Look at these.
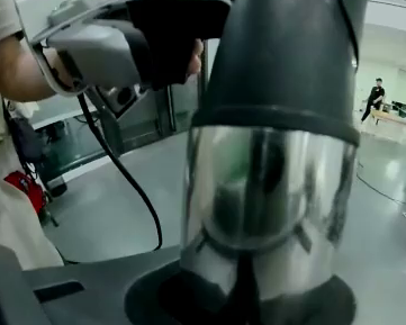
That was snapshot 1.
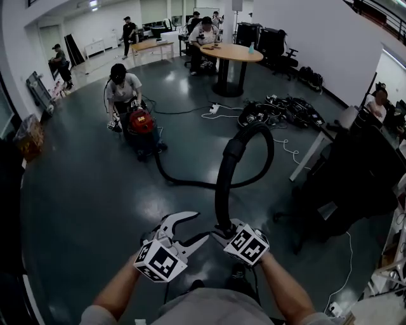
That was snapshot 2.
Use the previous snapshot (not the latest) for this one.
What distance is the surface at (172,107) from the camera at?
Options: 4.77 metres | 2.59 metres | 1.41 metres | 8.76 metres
2.59 metres
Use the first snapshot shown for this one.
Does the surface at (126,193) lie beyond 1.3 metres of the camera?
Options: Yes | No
Yes
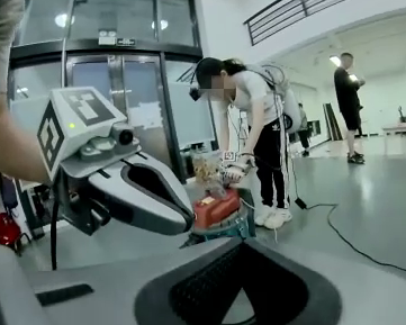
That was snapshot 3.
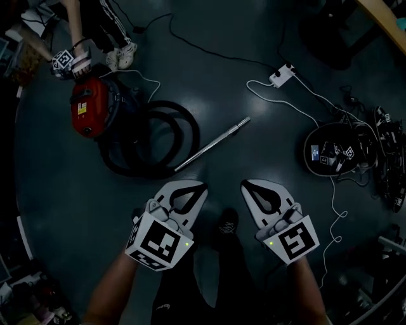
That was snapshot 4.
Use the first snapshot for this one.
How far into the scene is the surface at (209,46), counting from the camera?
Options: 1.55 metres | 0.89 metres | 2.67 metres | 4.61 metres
2.67 metres
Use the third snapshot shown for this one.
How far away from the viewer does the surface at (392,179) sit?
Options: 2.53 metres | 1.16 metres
1.16 metres
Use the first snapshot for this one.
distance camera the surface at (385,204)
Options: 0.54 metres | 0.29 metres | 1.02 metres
1.02 metres
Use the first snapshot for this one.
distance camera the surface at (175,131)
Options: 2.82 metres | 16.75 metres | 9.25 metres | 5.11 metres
2.82 metres
